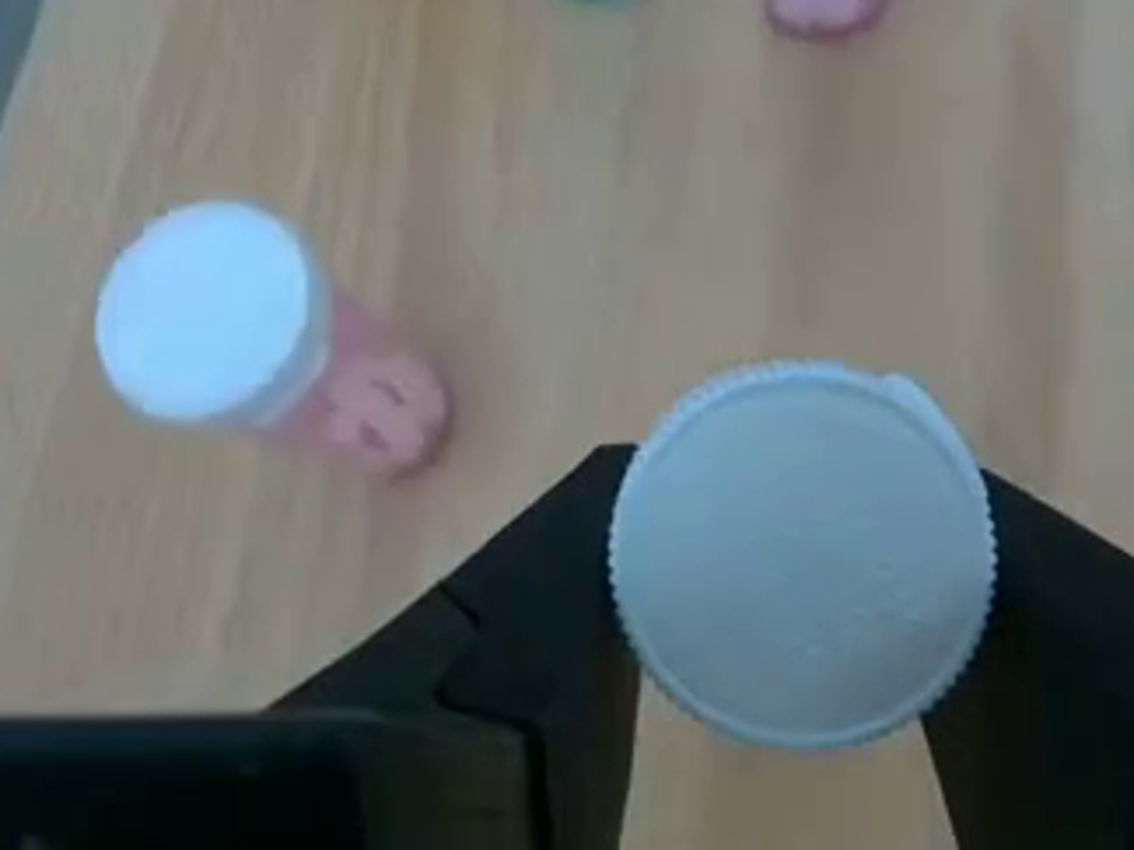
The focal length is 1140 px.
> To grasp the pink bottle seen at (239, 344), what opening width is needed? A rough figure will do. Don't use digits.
One inch
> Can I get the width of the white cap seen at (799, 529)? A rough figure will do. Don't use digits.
One inch
